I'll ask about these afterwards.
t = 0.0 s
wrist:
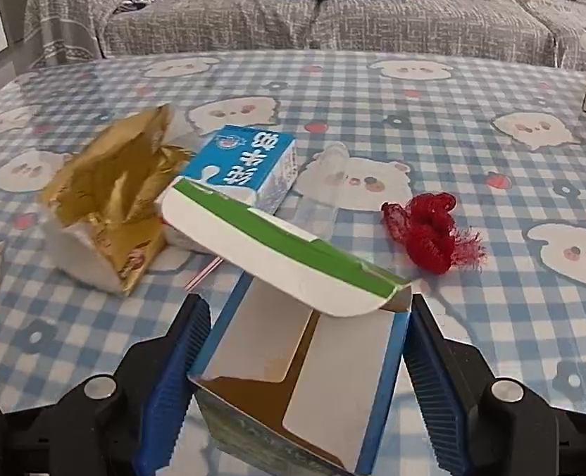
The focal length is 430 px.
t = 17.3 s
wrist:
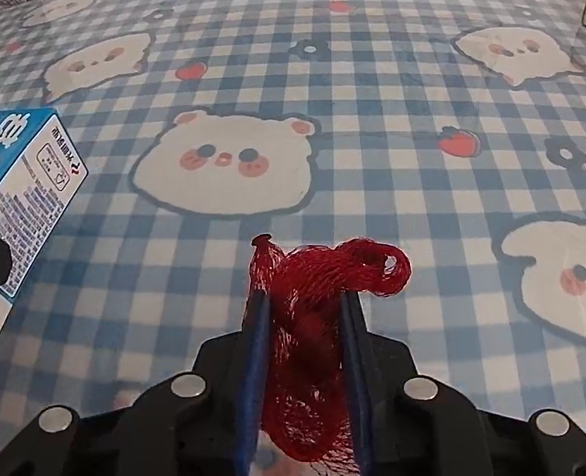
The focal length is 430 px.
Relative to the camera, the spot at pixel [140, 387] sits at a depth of 164 millimetres.
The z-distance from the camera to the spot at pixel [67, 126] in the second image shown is 268 millimetres.
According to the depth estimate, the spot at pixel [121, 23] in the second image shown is 354 millimetres from the camera.
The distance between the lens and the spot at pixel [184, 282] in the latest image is 192 millimetres.
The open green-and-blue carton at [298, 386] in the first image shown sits 89 millimetres from the camera.
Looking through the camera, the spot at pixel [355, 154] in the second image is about 229 millimetres away.
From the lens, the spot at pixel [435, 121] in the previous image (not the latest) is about 440 millimetres away.
